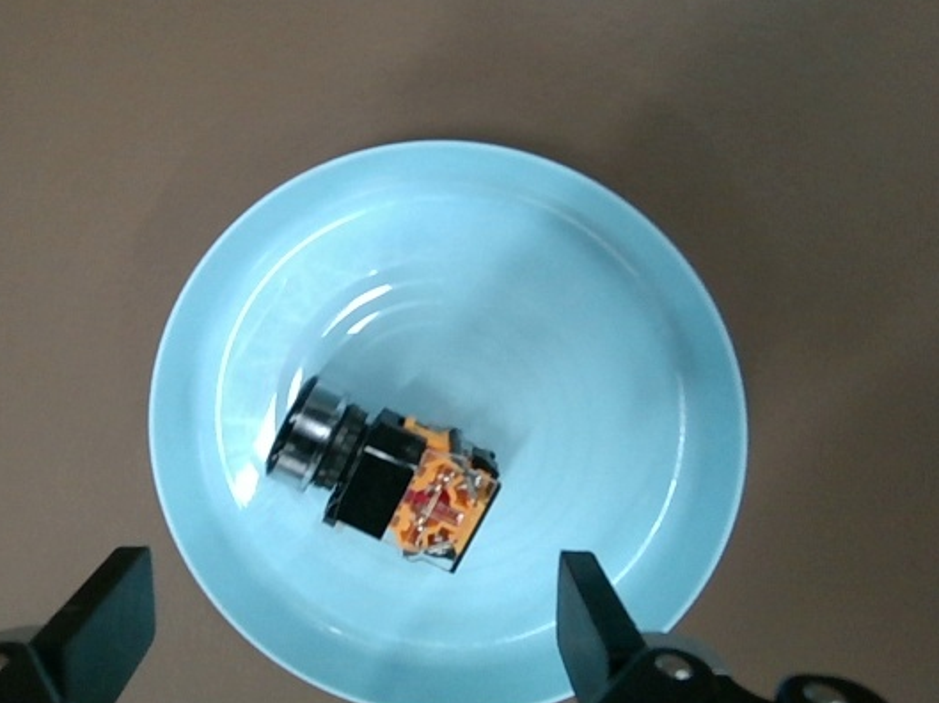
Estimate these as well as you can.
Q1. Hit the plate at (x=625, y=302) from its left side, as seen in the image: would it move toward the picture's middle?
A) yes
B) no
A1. B

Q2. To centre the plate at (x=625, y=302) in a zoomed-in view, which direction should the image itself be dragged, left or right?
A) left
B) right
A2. A

